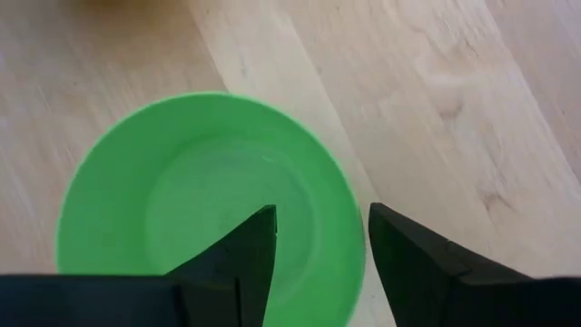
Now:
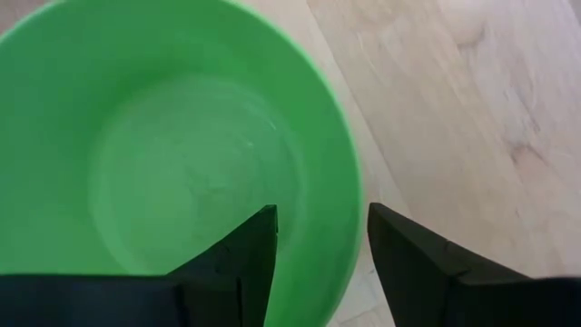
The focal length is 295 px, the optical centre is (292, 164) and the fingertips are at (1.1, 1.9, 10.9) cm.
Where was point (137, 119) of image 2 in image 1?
[183, 170]
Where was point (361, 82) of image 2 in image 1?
[363, 142]
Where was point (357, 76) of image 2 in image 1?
[360, 138]
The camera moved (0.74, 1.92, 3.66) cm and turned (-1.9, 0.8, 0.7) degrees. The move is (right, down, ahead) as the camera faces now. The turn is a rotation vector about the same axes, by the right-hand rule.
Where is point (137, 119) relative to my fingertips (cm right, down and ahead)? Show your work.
In image 1: (183, 170)
Lens distortion: small
With the camera's turn undone = (183, 170) rotated by (1.9, -0.8, -0.7) degrees = (178, 162)
Parallax in y = 162 − 119 = 43 px
Pixels from centre = 162 − 164 = -2 px
Depth = (focal length × move down − pixels from centre × move ahead) / parallax = (295 × 1.92 − (-2) × 3.66) / 43 = (566.4 − (-7.32)) / 43 = 573.72 / 43 = 13.3 cm
Right of the camera = (x − centre x) × depth / focal length = (137 − 292) × 13.3 / 295 = -7.0 cm
Down from the camera = (y − centre y) × depth / focal length = (119 − 164) × 13.3 / 295 = -2.0 cm
Offset = (right, down, depth) − fingertips = (-7.0, -2.0, 13.3) − (1.1, 1.9, 10.9) = (-8.1, -3.9, 2.4) cm
Between the fingers? no
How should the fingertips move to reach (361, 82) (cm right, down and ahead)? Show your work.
In image 1: (363, 142)
Lens distortion: small
With the camera's turn undone = (363, 142) rotated by (1.9, -0.8, -0.7) degrees = (359, 131)
Parallax in y = 131 − 82 = 49 px
Pixels from centre = 131 − 164 = -33 px
Depth = (focal length × move down − pixels from centre × move ahead) / parallax = (295 × 1.92 − (-33) × 3.66) / 49 = (566.4 − (-120.78)) / 49 = 687.18 / 49 = 14.0 cm
Right of the camera = (x − centre x) × depth / focal length = (361 − 292) × 14.0 / 295 = 3.3 cm
Down from the camera = (y − centre y) × depth / focal length = (82 − 164) × 14.0 / 295 = -3.9 cm
Offset = (right, down, depth) − fingertips = (3.3, -3.9, 14.0) − (1.1, 1.9, 10.9) = (2.2, -5.8, 3.1) cm
Between the fingers? no
